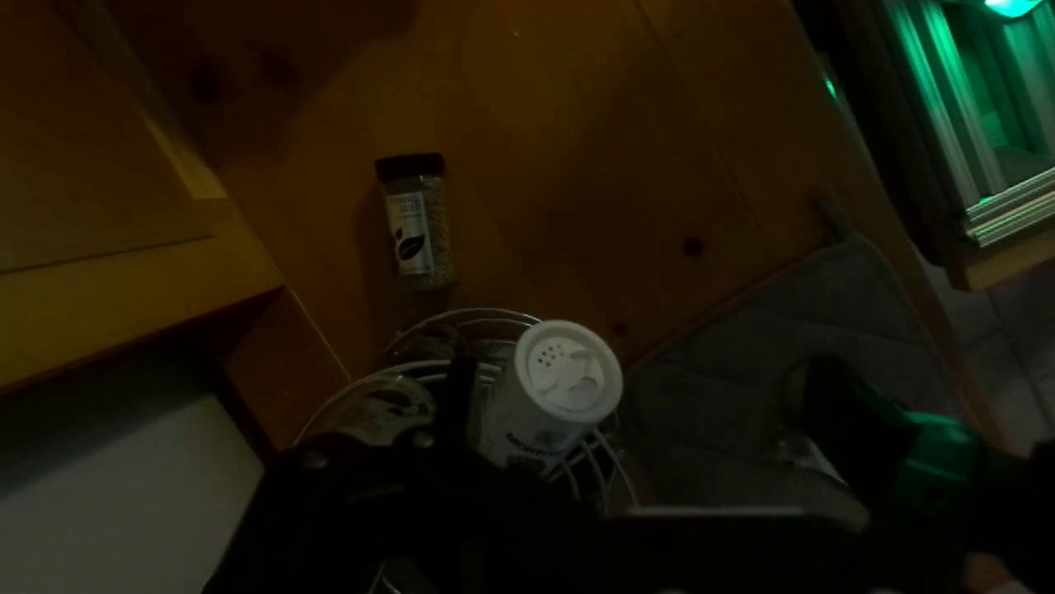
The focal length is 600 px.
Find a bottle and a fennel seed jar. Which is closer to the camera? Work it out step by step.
Bottle: at (569, 372), depth ≈ 21.2 cm
Fennel seed jar: at (420, 223), depth ≈ 38.6 cm
Compare the depths: 21.2 < 38.6
Closer to the camera: bottle
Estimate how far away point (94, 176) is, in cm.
32.5
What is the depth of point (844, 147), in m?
0.399
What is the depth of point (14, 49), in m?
0.316
